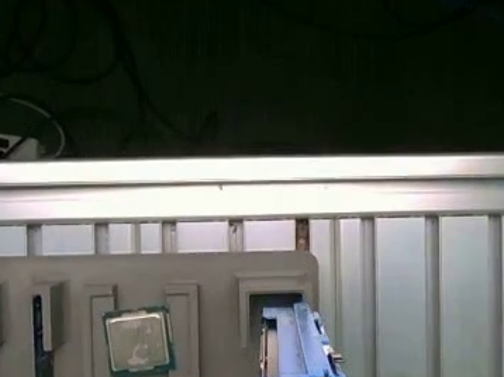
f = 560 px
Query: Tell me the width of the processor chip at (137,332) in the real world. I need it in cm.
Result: It's about 3.4 centimeters across.
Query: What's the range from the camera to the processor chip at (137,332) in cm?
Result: Depth: 31.2 centimeters.
